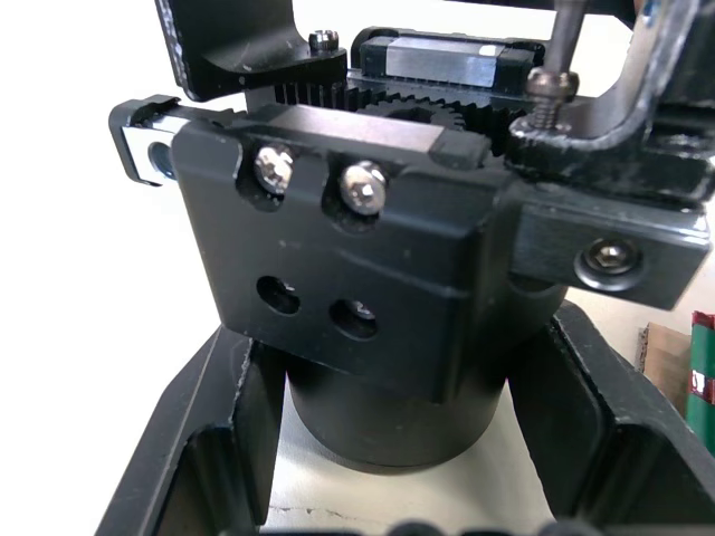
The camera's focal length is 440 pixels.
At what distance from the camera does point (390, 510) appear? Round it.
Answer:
Around 9 cm.
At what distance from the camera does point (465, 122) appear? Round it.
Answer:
Around 7 cm.
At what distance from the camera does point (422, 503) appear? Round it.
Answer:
Around 9 cm.
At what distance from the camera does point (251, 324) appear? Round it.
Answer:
Around 6 cm.
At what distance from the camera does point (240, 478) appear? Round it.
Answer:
Around 6 cm.
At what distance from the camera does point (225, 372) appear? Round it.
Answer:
Around 6 cm.
